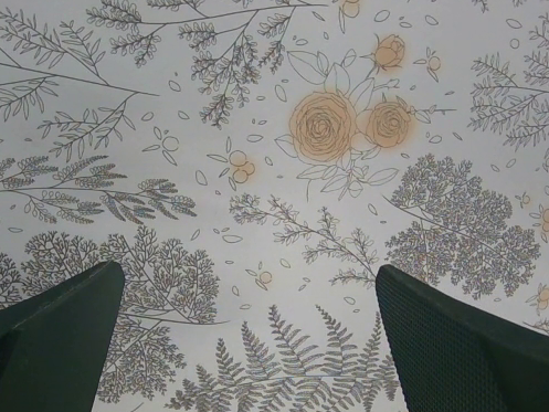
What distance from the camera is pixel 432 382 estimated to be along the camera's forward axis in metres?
0.10

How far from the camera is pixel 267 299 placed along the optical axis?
0.849ft

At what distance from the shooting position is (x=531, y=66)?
277 mm

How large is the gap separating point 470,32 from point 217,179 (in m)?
0.17

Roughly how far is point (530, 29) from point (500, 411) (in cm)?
26.7

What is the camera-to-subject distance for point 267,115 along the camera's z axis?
9.31 inches

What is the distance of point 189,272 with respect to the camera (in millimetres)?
242

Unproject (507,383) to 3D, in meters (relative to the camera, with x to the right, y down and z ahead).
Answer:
(0.040, 0.030, 0.075)

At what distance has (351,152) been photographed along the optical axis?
25.5cm

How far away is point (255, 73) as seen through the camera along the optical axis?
23.0 cm

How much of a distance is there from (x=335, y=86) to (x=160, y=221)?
0.398ft

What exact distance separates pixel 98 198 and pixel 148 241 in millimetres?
35

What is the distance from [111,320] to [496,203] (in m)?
0.25

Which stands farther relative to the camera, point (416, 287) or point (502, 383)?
point (416, 287)

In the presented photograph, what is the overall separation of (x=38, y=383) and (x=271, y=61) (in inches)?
7.45

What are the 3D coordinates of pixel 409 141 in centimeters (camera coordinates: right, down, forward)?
(8.0, -3.8, 26.4)

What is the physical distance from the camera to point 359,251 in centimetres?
26.9

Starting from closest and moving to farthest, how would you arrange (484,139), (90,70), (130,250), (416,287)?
(416,287)
(90,70)
(130,250)
(484,139)

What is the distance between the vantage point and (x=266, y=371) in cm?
26.9

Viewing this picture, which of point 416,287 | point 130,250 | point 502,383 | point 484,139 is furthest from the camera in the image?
point 484,139

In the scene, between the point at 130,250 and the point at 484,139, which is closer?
the point at 130,250

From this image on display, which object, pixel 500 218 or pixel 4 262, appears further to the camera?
pixel 500 218

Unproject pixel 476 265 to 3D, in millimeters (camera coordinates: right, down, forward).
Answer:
(136, 40, 297)
